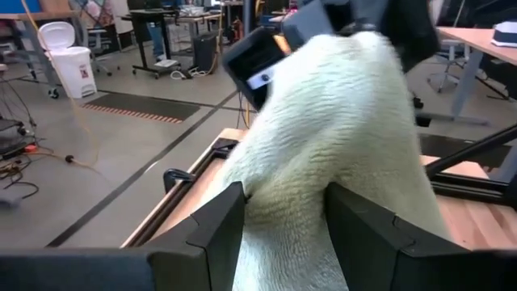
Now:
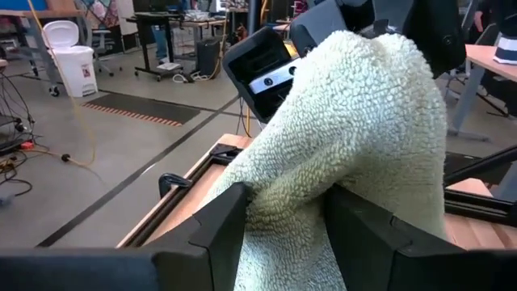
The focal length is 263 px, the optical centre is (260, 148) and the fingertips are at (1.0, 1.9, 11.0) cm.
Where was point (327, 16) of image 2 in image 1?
[314, 15]
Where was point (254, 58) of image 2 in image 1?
[250, 57]
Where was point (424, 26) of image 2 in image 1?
[397, 23]
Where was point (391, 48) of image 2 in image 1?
[367, 43]
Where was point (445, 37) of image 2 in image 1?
[418, 30]
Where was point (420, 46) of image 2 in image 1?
[394, 40]
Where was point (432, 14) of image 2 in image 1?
[405, 13]
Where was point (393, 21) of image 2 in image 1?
[371, 19]
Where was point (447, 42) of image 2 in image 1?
[421, 34]
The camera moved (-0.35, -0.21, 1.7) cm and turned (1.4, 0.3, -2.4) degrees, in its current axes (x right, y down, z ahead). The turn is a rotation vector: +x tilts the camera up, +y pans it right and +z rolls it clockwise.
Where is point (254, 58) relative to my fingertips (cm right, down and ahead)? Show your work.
Match in image 1: (250, 57)
Lens distortion: small
With the camera's turn undone = (250, 57) rotated by (-1.4, -0.3, 2.4) degrees = (252, 64)
Disparity in y = 64 - 58 = 6 px, too small to triangulate
Depth: about 18.1 cm
Right of the camera = (x - centre x) * depth / focal length = (254 - 260) * 18.1 / 263 = -0.4 cm
Down from the camera = (y - centre y) * depth / focal length = (58 - 148) * 18.1 / 263 = -6.2 cm
Offset = (right, down, depth) - fingertips = (-0.4, -6.2, 18.1) - (1.0, 1.9, 11.0) = (-1.4, -8.1, 7.1) cm
Would closing now pinch that exact spot? no
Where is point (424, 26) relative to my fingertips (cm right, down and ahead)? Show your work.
Match in image 1: (397, 23)
Lens distortion: small
With the camera's turn undone = (397, 23) rotated by (-1.4, -0.3, 2.4) degrees = (399, 37)
Disparity in x = 399 - 424 = -25 px
Pixels from centre = 399 - 260 = 139 px
Depth = (focal length * move right - pixels from centre * move ahead) / disparity = (263 * (-0.35) - 139 * 1.7) / (-25) = (-92.05 - 236.3) / (-25) = -328.35 / (-25) = 13.1 cm
Right of the camera: about 8.3 cm
Down from the camera: about -6.2 cm
Offset = (right, down, depth) - fingertips = (8.3, -6.2, 13.1) - (1.0, 1.9, 11.0) = (7.3, -8.1, 2.1) cm
Would closing now pinch that exact spot? no
